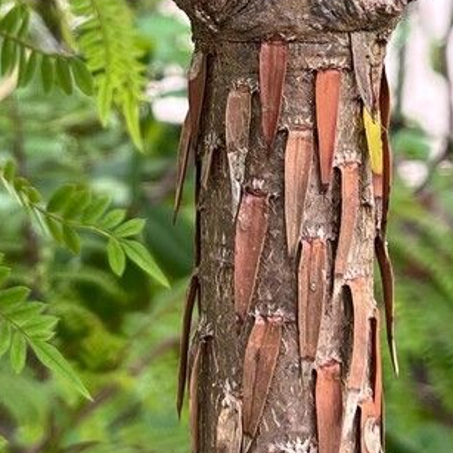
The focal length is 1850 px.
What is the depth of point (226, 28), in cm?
54.1
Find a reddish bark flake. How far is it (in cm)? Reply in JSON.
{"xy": [191, 121], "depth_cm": 56.2}
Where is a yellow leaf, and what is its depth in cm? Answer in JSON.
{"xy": [374, 140], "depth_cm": 55.5}
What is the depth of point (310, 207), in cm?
54.6
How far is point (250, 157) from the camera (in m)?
0.547
